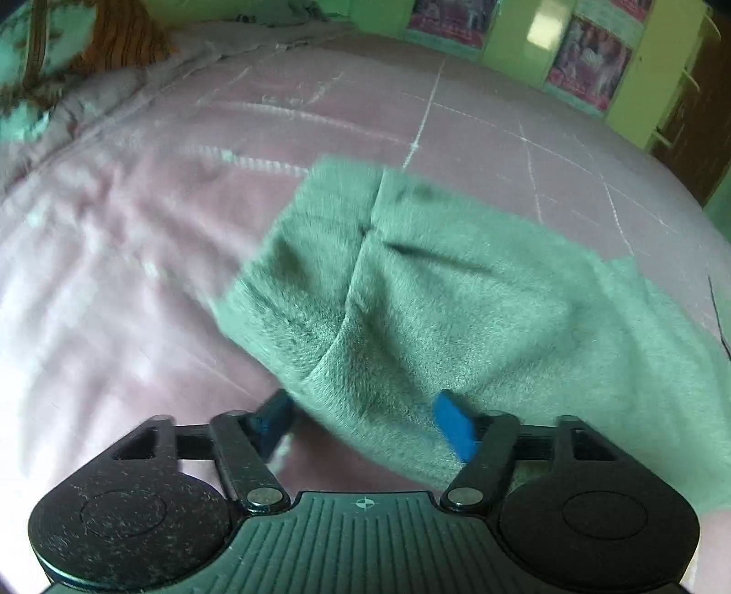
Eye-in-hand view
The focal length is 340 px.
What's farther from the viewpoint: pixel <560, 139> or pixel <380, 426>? pixel <560, 139>
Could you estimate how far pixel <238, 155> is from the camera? 0.287 m
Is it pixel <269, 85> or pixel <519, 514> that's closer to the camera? pixel <519, 514>
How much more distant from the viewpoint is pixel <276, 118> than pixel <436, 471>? 0.222 m
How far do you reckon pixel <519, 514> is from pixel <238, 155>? 0.337 m
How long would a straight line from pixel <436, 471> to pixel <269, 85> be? 0.532 m
